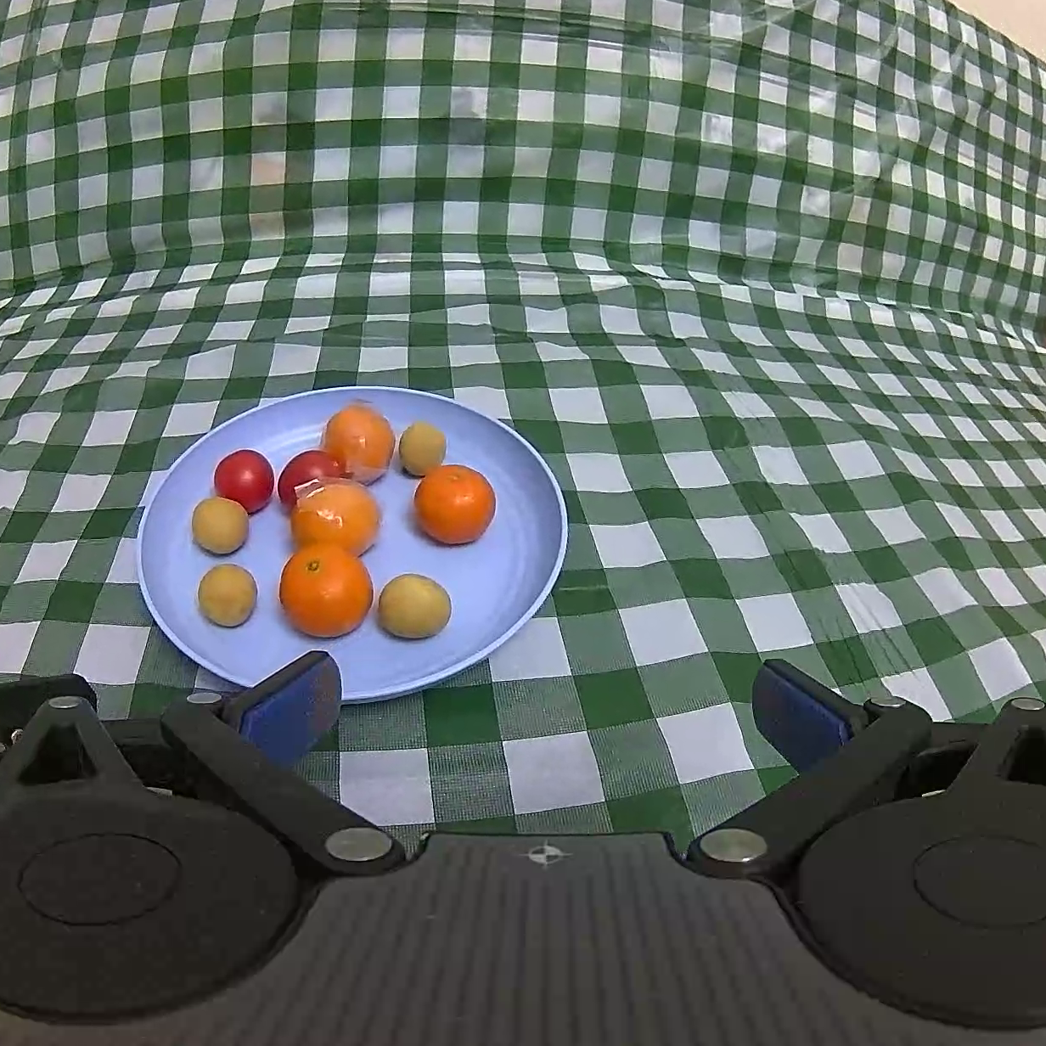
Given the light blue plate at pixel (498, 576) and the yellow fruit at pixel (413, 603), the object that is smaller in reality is the yellow fruit.
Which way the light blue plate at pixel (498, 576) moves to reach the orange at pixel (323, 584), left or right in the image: left.
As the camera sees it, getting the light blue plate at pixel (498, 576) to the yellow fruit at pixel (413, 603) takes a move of 3.1 centimeters left, 0.7 centimeters down and 3.6 centimeters back.
